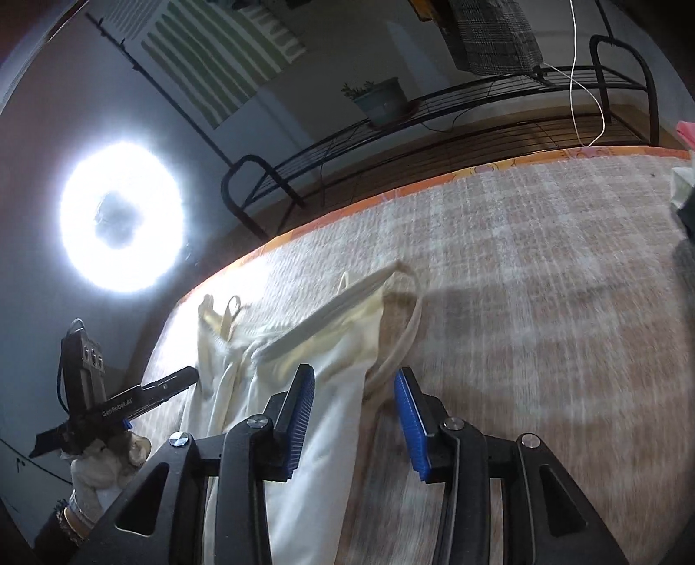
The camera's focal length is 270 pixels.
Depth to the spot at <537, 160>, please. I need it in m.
0.167 meters.
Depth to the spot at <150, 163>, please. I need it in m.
0.310 meters.
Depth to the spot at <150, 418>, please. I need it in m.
0.315 meters.
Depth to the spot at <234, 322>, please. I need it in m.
0.280 meters.
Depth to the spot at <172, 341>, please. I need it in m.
0.428 meters.
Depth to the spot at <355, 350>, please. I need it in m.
0.140 meters.
